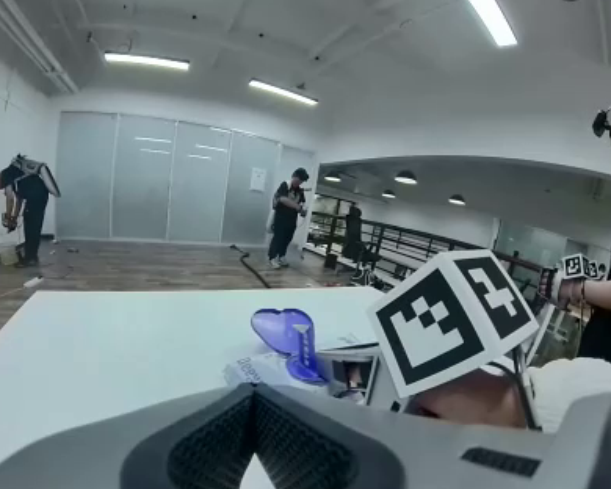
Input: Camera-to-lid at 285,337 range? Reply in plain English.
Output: Looks like 0.30 meters.
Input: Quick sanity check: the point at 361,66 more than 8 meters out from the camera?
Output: nope
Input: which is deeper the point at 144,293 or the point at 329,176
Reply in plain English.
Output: My answer is the point at 329,176.
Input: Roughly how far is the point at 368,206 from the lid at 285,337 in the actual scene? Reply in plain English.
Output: Around 6.06 meters.
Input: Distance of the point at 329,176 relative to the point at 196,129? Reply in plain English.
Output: About 3.18 meters.
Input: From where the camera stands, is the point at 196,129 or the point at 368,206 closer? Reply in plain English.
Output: the point at 196,129
